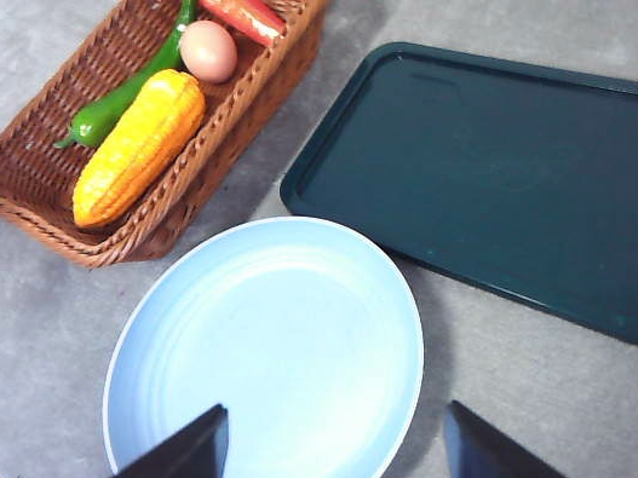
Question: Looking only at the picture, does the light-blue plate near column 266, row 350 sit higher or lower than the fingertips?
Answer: Higher.

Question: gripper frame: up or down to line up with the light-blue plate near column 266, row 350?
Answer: Down.

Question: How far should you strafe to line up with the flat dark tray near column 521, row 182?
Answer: Right by 11.5 cm.

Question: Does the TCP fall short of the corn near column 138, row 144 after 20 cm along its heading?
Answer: Yes.

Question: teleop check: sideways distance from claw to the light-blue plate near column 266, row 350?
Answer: Left by 4.4 cm.

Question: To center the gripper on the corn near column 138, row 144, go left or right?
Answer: Left.

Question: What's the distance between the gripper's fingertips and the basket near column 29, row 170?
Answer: 42.8 cm.

